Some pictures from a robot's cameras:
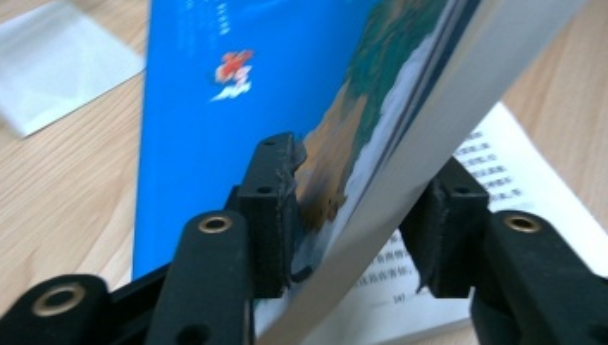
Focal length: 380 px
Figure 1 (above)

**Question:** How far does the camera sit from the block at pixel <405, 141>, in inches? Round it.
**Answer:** 3 inches

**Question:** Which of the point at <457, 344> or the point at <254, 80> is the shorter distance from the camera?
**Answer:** the point at <457, 344>

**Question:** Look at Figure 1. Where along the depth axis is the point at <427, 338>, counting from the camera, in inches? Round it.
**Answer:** 5 inches

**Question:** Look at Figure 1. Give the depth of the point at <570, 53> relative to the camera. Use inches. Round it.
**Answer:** 9 inches

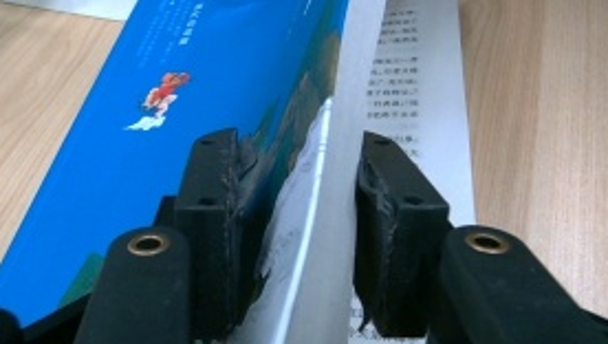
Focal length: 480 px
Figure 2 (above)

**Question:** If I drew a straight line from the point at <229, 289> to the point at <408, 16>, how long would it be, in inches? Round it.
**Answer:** 9 inches

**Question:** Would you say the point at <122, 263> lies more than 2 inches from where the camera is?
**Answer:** yep

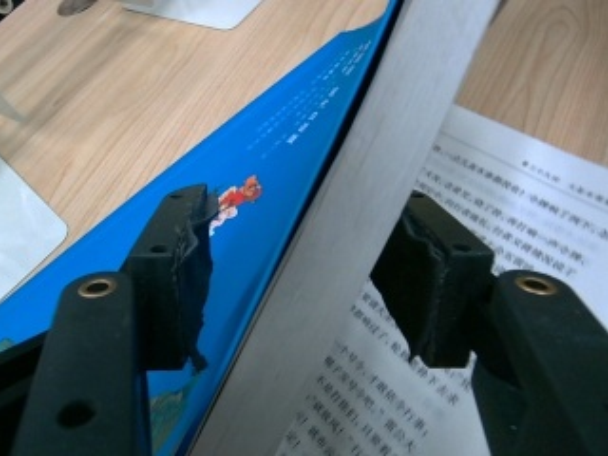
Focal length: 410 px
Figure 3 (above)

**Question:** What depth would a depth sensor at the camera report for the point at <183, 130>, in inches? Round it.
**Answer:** 10 inches

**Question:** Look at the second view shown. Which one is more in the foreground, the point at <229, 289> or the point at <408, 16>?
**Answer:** the point at <229, 289>

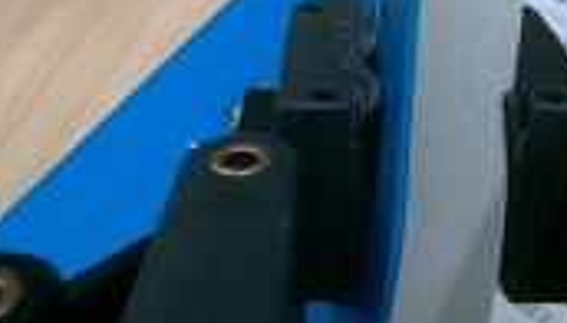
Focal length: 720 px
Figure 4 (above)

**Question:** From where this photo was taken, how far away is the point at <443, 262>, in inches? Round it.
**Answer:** 3 inches

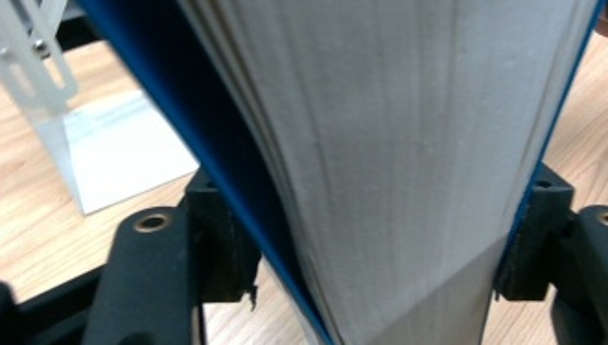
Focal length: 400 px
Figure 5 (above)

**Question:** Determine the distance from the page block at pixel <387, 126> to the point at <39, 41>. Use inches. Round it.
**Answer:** 14 inches

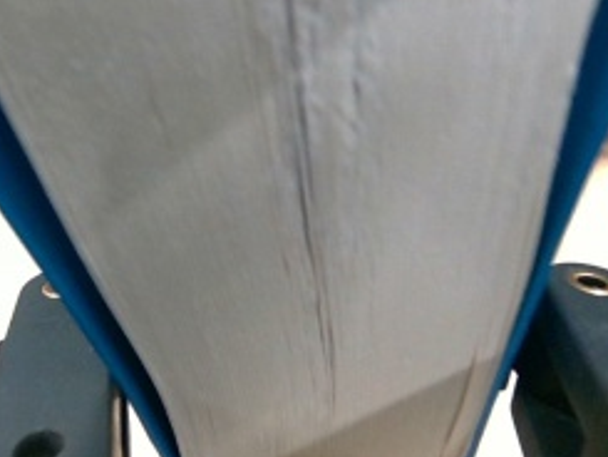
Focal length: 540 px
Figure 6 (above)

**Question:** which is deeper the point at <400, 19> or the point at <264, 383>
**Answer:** the point at <264, 383>

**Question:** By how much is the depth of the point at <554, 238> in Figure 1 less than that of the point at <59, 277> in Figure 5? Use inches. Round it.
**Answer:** 6 inches

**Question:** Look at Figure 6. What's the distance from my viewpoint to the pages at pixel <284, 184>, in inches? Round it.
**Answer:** 2 inches

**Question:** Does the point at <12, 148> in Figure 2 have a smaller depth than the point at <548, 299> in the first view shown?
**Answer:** nope

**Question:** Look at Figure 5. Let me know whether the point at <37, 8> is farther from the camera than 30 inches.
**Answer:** nope

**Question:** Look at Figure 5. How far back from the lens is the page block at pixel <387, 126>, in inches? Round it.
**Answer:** 2 inches

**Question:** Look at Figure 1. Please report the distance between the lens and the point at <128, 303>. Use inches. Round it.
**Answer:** 3 inches

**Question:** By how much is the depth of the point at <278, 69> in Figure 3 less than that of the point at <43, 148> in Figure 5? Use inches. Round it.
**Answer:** 2 inches

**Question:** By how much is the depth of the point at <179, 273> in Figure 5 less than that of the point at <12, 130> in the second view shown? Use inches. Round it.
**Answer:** 8 inches

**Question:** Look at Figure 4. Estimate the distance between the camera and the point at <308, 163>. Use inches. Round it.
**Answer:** 3 inches

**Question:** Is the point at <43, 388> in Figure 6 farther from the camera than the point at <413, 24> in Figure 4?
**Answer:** nope

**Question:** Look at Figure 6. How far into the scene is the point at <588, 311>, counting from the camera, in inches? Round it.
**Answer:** 3 inches

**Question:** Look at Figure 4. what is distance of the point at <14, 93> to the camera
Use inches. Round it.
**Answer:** 11 inches

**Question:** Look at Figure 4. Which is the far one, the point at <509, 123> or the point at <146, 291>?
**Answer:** the point at <509, 123>

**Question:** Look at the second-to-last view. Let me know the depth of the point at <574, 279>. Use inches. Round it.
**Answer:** 3 inches

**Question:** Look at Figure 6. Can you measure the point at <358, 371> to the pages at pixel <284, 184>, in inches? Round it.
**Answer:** 1 inch

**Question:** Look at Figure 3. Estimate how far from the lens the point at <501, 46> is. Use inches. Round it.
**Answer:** 9 inches

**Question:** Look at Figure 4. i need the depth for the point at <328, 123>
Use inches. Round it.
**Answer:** 3 inches

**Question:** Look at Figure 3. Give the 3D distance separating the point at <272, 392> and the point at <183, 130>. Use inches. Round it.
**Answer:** 8 inches

